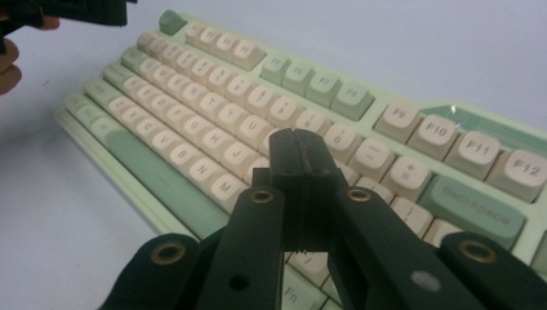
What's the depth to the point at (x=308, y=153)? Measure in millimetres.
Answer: 92 mm.
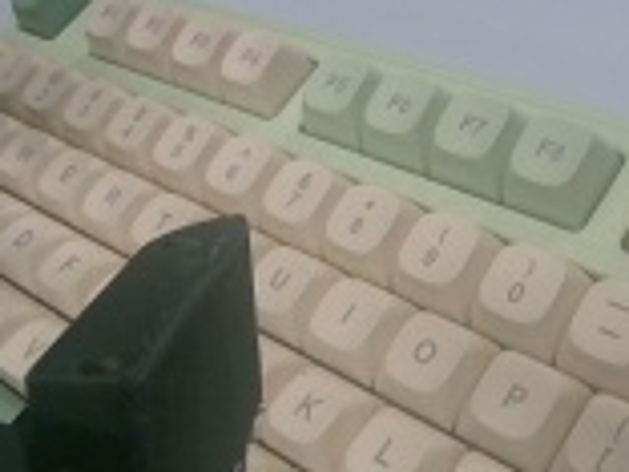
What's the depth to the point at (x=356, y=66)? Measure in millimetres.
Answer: 200 mm.
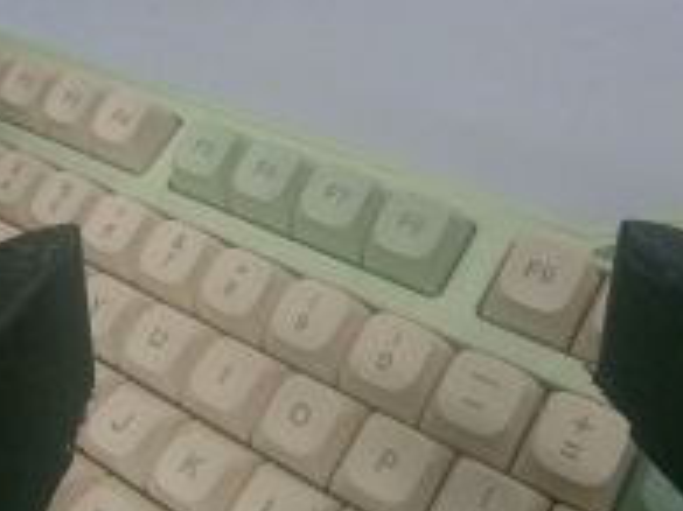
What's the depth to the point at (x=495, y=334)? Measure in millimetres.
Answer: 154 mm.
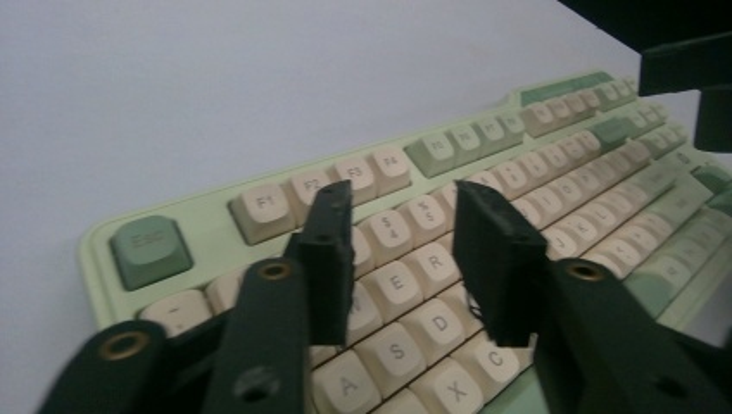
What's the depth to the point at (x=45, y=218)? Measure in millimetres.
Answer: 147 mm.
